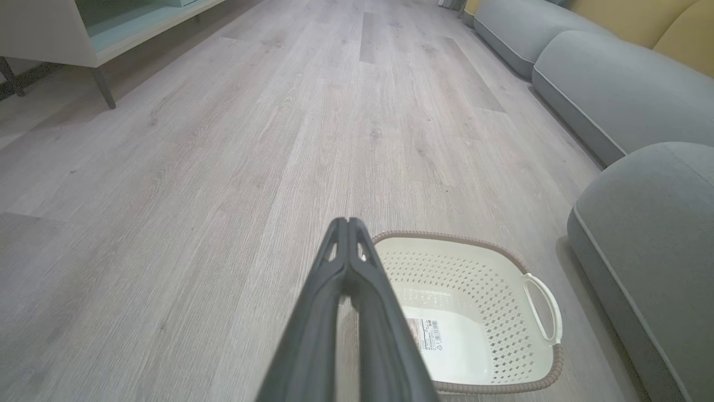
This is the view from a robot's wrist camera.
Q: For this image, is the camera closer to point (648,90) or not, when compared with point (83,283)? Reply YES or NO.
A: NO.
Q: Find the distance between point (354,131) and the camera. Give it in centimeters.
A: About 99.9cm.
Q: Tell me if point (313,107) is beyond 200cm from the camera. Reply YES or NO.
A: NO.
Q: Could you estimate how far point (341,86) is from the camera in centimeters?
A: About 125.0cm.
